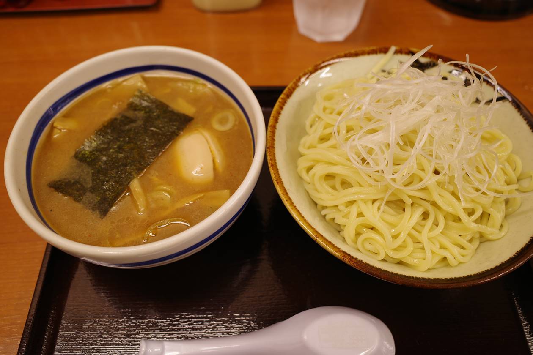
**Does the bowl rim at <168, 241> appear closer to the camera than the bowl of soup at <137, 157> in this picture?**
yes

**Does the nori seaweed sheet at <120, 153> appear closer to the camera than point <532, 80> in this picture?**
yes

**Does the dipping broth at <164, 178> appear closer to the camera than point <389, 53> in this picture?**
yes

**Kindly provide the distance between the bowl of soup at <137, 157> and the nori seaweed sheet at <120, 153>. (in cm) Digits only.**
1.2

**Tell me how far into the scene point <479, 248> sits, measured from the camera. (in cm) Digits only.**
32.2

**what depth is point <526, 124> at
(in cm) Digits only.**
34.6

